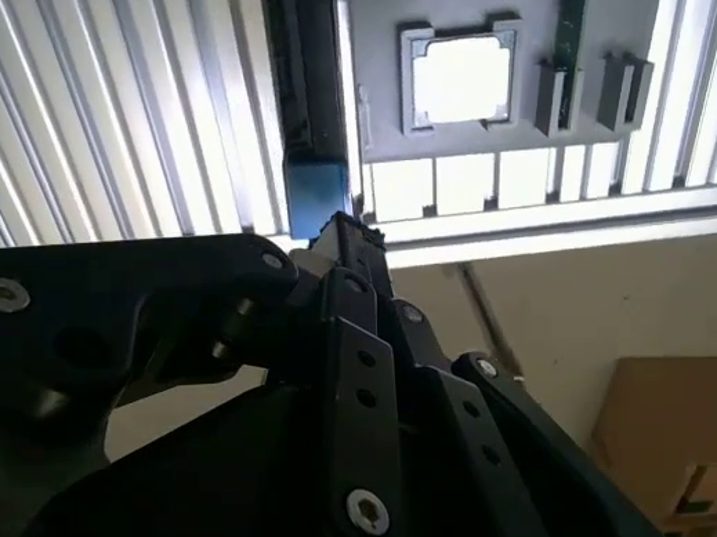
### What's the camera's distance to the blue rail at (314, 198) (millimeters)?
Roughly 175 millimeters.

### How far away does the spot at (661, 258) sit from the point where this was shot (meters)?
Roughly 1.139 meters.

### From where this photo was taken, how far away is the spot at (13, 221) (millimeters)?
Roughly 347 millimeters.

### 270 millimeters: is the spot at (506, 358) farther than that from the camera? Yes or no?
Yes.

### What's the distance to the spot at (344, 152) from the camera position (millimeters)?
Roughly 171 millimeters.

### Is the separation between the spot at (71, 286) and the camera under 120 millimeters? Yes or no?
Yes.

